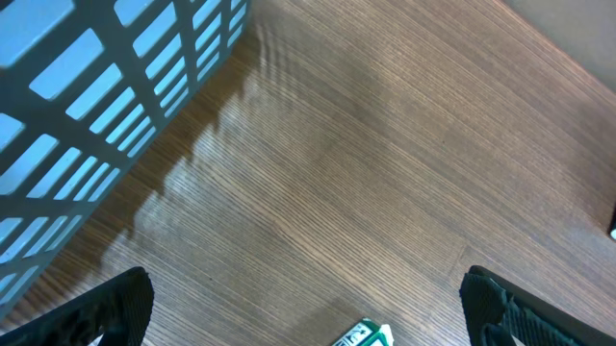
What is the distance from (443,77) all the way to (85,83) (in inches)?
12.84

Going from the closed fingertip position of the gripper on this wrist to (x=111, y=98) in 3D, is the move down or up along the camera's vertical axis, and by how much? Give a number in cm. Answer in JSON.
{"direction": "up", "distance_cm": 6.8}

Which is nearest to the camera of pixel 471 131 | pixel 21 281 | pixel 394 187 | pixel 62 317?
pixel 62 317

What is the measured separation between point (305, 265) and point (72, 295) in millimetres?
179

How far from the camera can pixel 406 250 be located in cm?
29.1

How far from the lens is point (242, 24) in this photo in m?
0.246

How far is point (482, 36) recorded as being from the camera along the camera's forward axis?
0.359m

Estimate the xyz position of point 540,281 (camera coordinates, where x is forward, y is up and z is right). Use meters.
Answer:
(0.313, -0.109, 0.234)

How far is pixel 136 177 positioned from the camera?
257mm

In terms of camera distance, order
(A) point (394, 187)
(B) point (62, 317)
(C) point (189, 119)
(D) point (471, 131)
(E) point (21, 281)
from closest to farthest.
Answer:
(B) point (62, 317) < (E) point (21, 281) < (C) point (189, 119) < (A) point (394, 187) < (D) point (471, 131)

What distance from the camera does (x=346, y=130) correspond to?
302 millimetres

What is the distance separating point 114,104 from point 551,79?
448mm

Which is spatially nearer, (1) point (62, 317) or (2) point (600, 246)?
(1) point (62, 317)

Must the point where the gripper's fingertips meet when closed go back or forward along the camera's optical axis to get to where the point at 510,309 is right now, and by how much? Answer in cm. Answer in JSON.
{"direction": "back", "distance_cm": 2.2}

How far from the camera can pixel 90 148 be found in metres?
0.152

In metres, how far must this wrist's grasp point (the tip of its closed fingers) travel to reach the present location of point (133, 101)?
0.132

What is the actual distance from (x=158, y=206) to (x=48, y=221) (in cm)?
9.1

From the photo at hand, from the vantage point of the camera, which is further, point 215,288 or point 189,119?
point 189,119

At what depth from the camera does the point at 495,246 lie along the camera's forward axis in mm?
310

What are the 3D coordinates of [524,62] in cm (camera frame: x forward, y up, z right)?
(36.3, 13.1, 25.3)

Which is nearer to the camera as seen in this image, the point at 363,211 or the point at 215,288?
the point at 215,288

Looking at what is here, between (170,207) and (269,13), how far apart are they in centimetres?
20.9

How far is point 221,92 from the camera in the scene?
0.936 ft

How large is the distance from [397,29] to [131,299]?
34.9cm

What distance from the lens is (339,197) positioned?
0.288 meters

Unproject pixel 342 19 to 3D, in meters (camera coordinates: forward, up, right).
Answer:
(0.326, 0.162, 0.035)

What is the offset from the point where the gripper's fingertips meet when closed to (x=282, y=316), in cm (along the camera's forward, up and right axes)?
(16.3, -8.5, -2.1)
